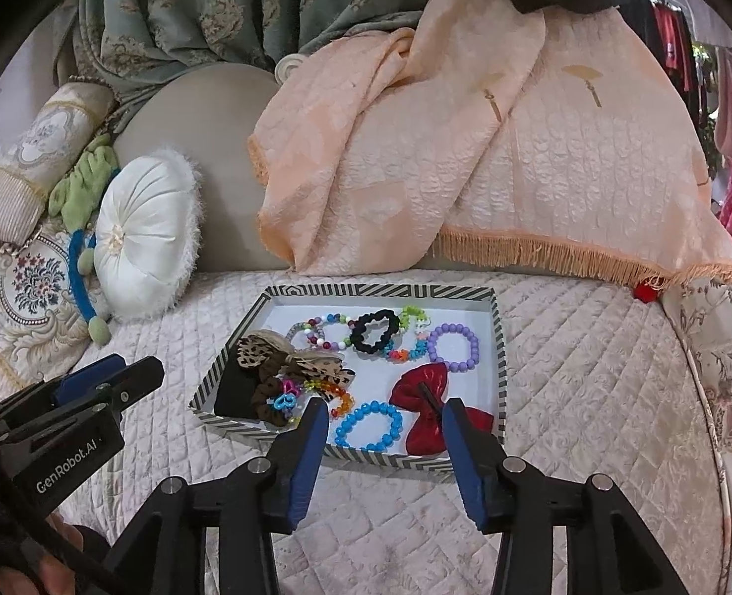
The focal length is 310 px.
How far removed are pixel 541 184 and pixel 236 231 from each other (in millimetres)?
571

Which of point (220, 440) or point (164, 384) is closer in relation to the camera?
point (220, 440)

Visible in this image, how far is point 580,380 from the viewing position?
0.874 feet

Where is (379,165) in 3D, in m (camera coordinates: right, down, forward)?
(0.018, -0.195, 0.423)

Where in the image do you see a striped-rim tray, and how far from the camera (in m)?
(378, 291), 0.409 m

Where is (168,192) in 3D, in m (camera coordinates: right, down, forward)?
(-0.385, -0.215, 0.485)

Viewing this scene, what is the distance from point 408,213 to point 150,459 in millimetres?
478

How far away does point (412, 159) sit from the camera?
1.302 ft

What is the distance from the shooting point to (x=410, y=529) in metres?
0.191

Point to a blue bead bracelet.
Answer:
(373, 404)

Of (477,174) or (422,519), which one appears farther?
(477,174)

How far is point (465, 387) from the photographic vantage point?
0.294 m

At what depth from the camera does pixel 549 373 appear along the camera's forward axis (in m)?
0.285

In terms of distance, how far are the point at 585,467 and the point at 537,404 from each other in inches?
3.37

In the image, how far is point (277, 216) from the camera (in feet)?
1.571

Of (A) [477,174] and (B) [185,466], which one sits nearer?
(B) [185,466]

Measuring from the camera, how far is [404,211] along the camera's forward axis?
1.387 ft

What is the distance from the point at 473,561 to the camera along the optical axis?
157mm

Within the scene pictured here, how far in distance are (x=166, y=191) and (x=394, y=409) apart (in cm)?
56.6

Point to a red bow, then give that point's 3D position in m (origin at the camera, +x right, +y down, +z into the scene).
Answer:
(427,389), at (0.059, 0.087, 0.278)
